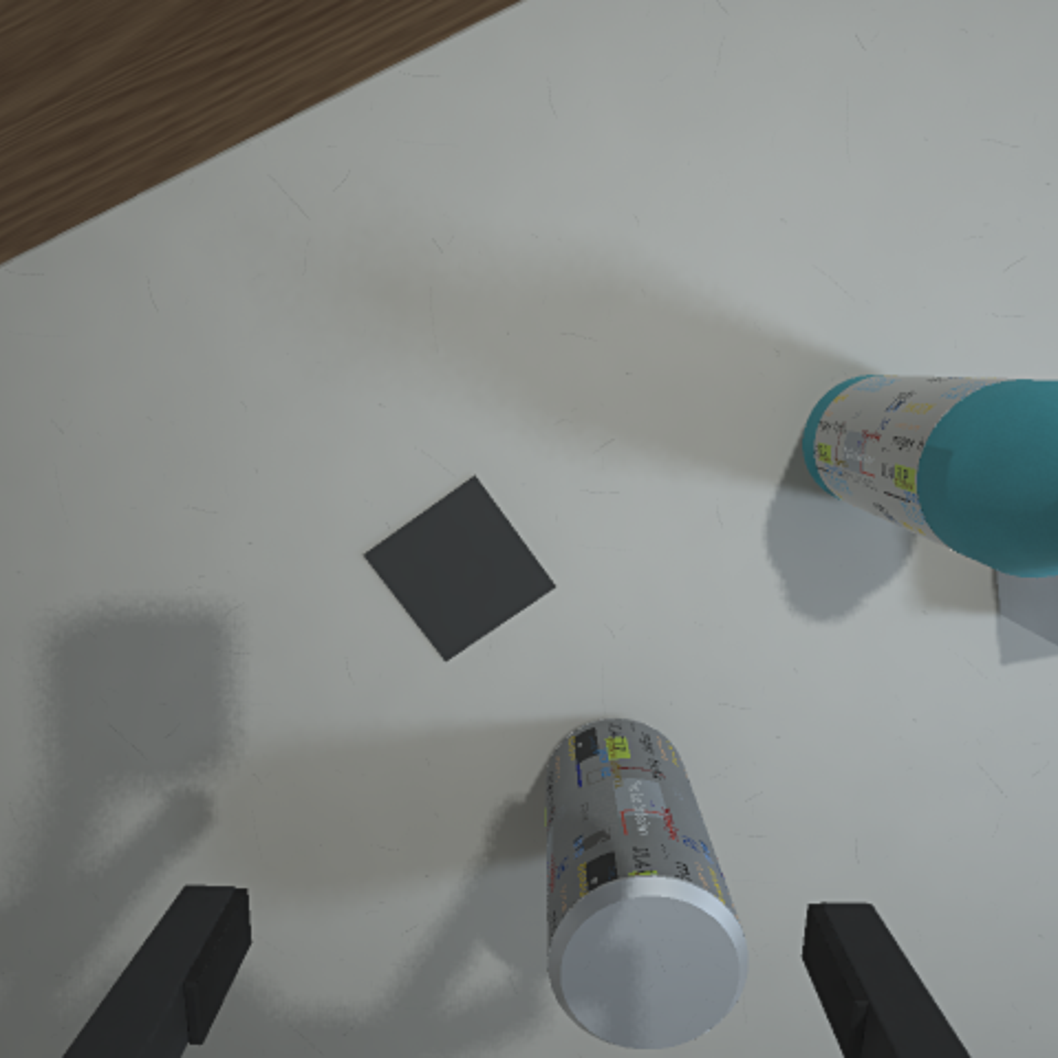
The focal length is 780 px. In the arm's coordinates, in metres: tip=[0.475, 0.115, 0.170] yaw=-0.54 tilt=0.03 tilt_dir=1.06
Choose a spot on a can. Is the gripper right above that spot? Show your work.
Can: at (635, 893)
Where the gripper would land: (535, 580)
Offset right in the image ≈ 0.034 m
Offset up in the image ≈ -0.069 m
Image right, in the arm's axes = (cos(yaw), sin(yaw)) = (cos(-0.54), sin(-0.54)) = (0.858, -0.514)
Image up, in the arm's axes = (-sin(yaw), cos(yaw)) = (0.514, 0.858)
Move = offset right × image right + offset up × image up = 0.034 × (0.858, -0.514) + (-0.069) × (0.514, 0.858) = (-0.006, -0.077) m
New position = tip + move = (0.475, 0.115) + (-0.006, -0.077) = (0.469, 0.038) m
Distance to move = √((-0.006)² + (-0.077)²) = 0.077 m
Lined up (within 0.02 m)? 0.077 ≥ 0.02, so no
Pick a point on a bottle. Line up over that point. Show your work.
Bottle: at (1026, 474)
Where the gripper would land: (535, 580)
Offset right in the image ≈ 0.123 m
Offset up in the image ≈ 0.070 m
Image right, in the arm's axes = (cos(yaw), sin(yaw)) = (cos(-0.54), sin(-0.54)) = (0.858, -0.514)
Image up, in the arm's axes = (-sin(yaw), cos(yaw)) = (0.514, 0.858)
Move = offset right × image right + offset up × image up = 0.123 × (0.858, -0.514) + 0.070 × (0.514, 0.858) = (0.142, -0.003) m
New position = tip + move = (0.475, 0.115) + (0.142, -0.003) = (0.617, 0.112) m
Distance to move = √(0.142² + (-0.003)²) = 0.142 m
Already lined up (within 0.02 m)? 0.142 ≥ 0.02, so no
